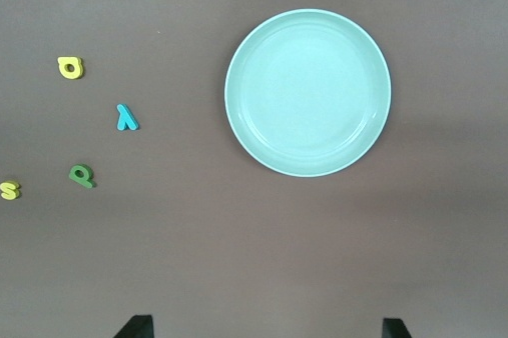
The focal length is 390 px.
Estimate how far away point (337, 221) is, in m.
0.550
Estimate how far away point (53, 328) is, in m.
0.603
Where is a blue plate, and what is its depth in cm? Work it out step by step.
Location: (309, 78)
Endpoints: (308, 9), (308, 176)
Size in pixels = 176 - 9 = 167 px
Physical size ≈ 19.8 cm
Depth = focal length · physical size / size in pixels = 390 · 19.8 / 167 = 46.2 cm
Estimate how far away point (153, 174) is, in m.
0.517
